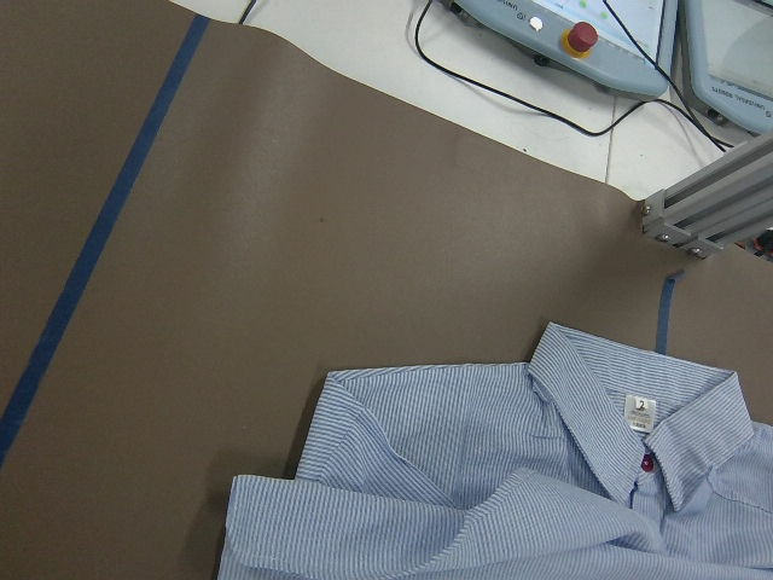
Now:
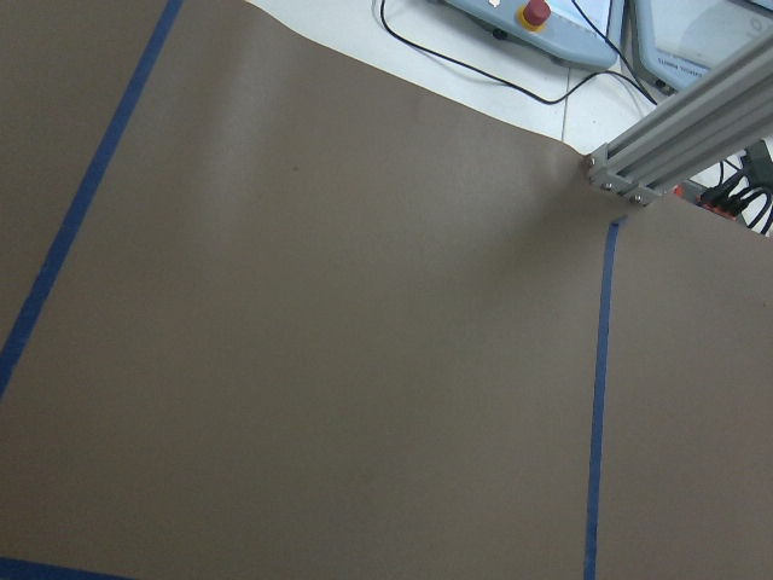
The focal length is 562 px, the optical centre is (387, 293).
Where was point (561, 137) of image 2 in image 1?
[606, 173]
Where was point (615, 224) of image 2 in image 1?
[671, 279]
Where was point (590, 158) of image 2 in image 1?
[643, 206]
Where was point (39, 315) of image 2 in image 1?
[34, 392]
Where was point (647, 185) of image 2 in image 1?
[708, 238]
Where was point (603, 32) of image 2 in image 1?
[653, 57]
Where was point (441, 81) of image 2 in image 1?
[478, 111]
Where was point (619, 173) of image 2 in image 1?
[676, 224]
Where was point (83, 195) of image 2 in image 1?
[88, 253]
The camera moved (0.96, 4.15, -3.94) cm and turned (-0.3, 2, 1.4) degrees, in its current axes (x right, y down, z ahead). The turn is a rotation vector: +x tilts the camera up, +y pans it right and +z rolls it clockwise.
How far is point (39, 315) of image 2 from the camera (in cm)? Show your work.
Match in image 1: (34, 392)
Lens distortion: small
Without the rotation = (34, 392) rotated by (0.3, -2, -1.4) degrees = (9, 400)
Disparity in y = 400 − 315 = 85 px
Pixels from centre = 400 − 293 = 107 px
Depth = (focal length × move down − pixels from centre × move ahead) / disparity = (562 × 4.15 − 107 × (-3.94)) / 85 = (2332.3 − (-421.58)) / 85 = 2753.88 / 85 = 32.4 cm
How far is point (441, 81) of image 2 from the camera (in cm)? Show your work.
Match in image 1: (478, 111)
Lens distortion: small
Without the rotation = (478, 111) rotated by (0.3, -2, -1.4) degrees = (454, 107)
Disparity in y = 107 − 81 = 26 px
Pixels from centre = 107 − 293 = -186 px
Depth = (focal length × move down − pixels from centre × move ahead) / disparity = (562 × 4.15 − (-186) × (-3.94)) / 26 = (2332.3 − 732.84) / 26 = 1599.46 / 26 = 61.5 cm
